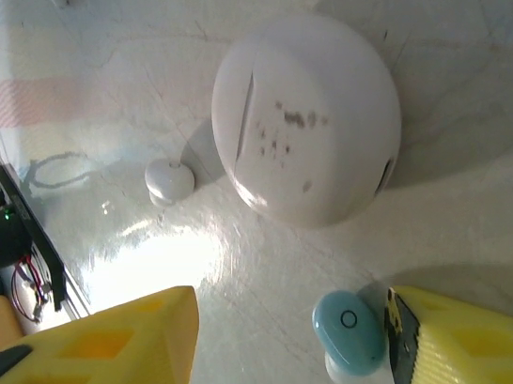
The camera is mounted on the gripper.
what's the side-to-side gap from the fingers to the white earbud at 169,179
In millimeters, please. left by 45
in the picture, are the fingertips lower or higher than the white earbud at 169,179 Lower.
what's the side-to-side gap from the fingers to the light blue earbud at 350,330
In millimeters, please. right by 15
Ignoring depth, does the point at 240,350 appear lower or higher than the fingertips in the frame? Lower.
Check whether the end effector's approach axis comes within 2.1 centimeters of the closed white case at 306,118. No.
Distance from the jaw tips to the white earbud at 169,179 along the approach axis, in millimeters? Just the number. 54
